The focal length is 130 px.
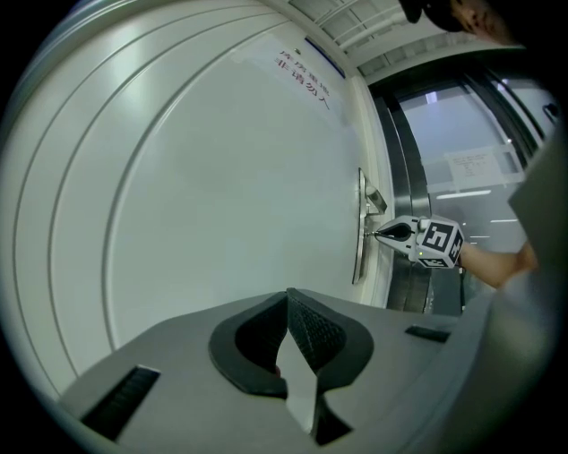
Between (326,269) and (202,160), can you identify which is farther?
(326,269)

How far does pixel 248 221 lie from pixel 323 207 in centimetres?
15.0

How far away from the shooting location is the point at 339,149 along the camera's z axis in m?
0.302

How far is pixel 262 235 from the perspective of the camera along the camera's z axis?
6.58 inches

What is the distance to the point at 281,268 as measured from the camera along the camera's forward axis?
0.183m

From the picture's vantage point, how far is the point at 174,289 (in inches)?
4.09

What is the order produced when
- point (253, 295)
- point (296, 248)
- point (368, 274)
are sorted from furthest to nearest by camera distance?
point (368, 274) > point (296, 248) > point (253, 295)

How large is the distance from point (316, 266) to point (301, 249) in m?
0.051

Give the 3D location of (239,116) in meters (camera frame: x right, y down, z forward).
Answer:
(-0.060, -0.149, 0.147)

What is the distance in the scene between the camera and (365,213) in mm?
344

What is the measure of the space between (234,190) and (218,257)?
0.077 meters

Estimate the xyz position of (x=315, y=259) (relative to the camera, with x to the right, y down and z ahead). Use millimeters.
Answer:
(55, 56, 227)

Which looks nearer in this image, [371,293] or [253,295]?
[253,295]

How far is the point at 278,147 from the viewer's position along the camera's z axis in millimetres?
185

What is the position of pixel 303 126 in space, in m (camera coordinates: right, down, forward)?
(0.037, -0.193, 0.222)

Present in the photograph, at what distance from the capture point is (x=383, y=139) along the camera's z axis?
47.1 cm

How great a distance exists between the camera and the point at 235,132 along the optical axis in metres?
0.145

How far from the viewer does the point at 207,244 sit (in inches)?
5.01

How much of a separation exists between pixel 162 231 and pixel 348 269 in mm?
350

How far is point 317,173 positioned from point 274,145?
0.098m

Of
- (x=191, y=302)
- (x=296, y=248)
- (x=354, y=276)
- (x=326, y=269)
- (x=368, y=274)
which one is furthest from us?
(x=368, y=274)

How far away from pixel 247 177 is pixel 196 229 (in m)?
0.084
